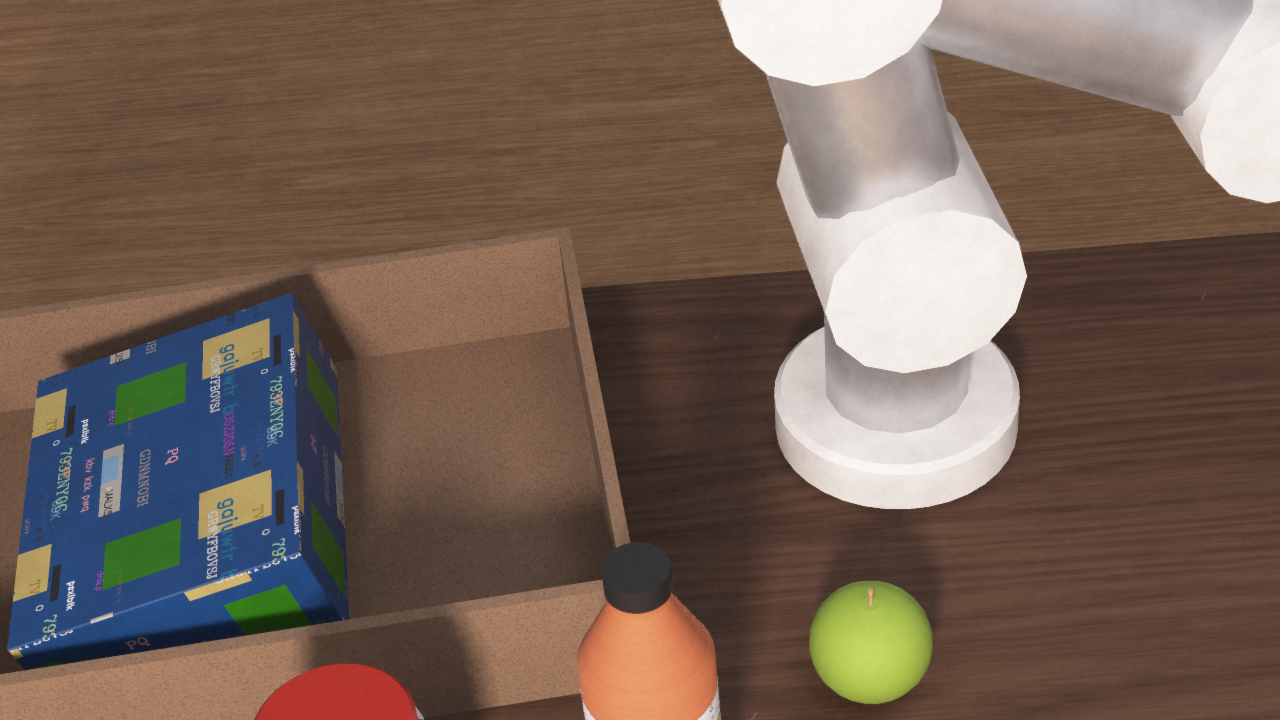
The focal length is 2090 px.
am i right that the surface at (1167, 134) is further from camera than the box seen at (184, 494)
Yep

distance camera the surface at (142, 198)
The surface at (142, 198) sits about 2.88 m away.

The bottle seen at (646, 646) vs the surface at (675, 466): is the first one nearer the camera?
Yep

I need to know: is the surface at (869, 411) nearer the camera than the surface at (1149, 125) is?
Yep

